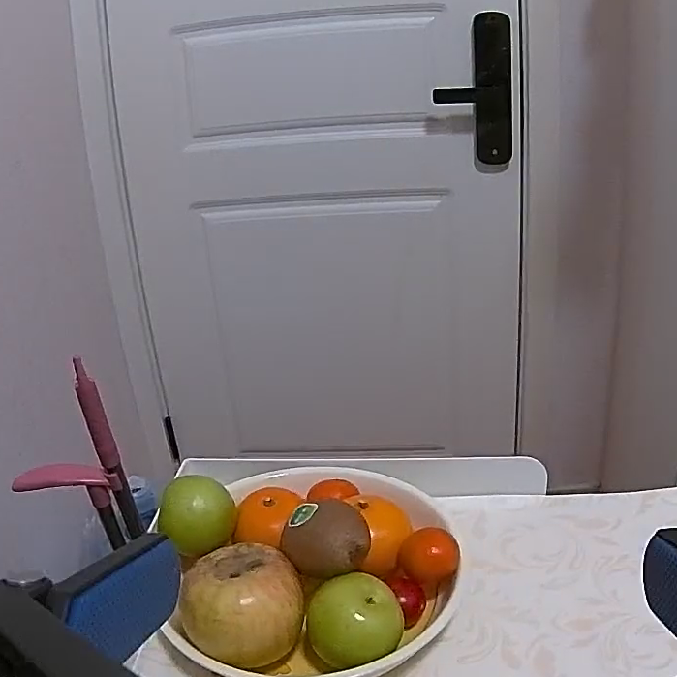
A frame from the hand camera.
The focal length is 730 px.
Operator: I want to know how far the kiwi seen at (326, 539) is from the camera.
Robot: Approx. 15.3 in
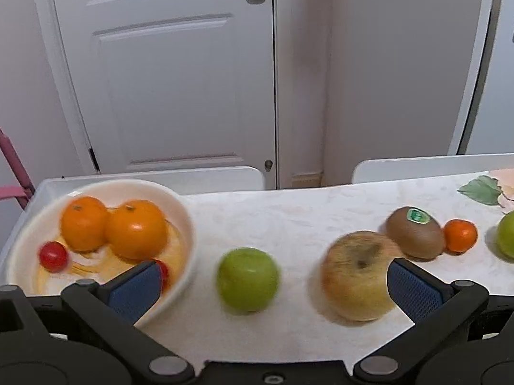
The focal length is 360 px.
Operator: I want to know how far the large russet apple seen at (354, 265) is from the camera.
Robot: Approx. 10.4 in
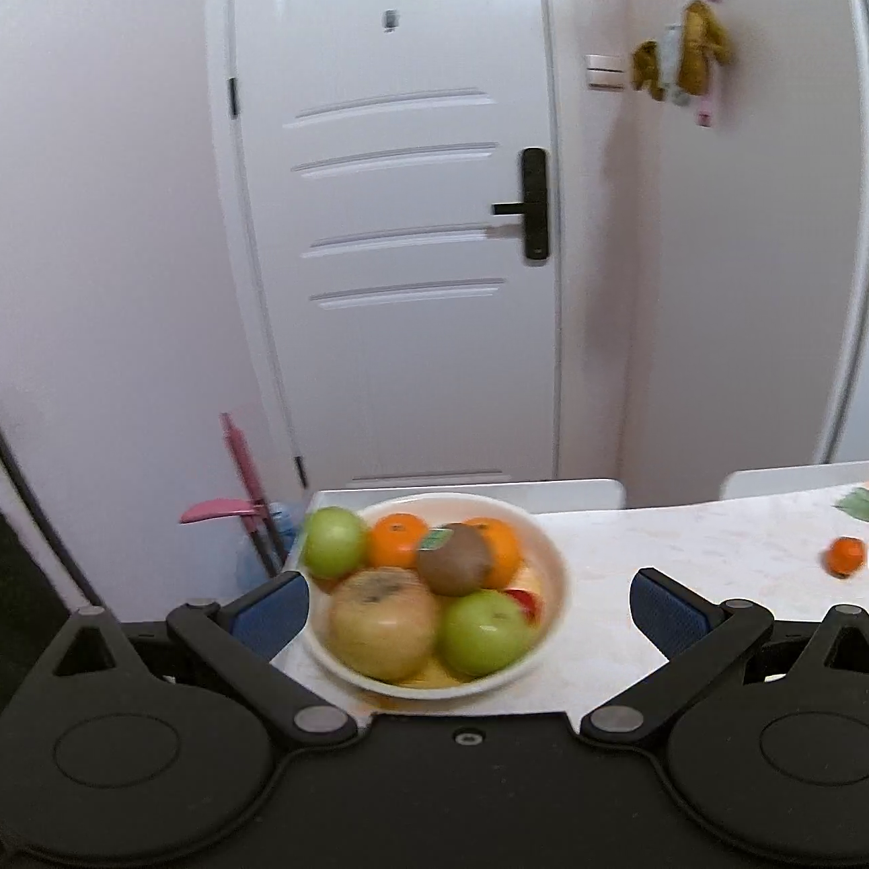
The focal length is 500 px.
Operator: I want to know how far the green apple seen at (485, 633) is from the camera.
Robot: Approx. 11.2 in
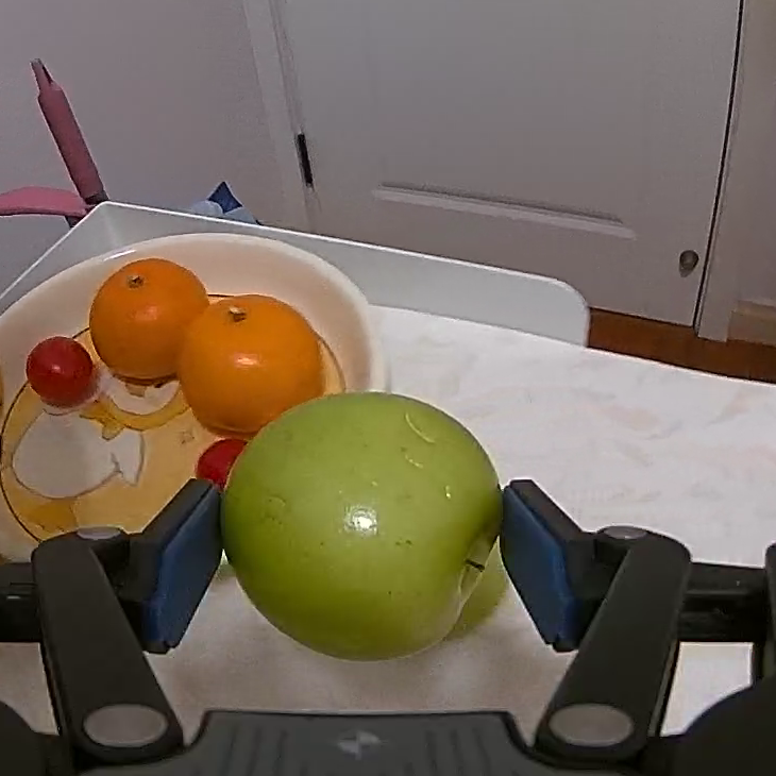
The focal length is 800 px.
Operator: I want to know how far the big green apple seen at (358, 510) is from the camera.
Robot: Approx. 4.8 in
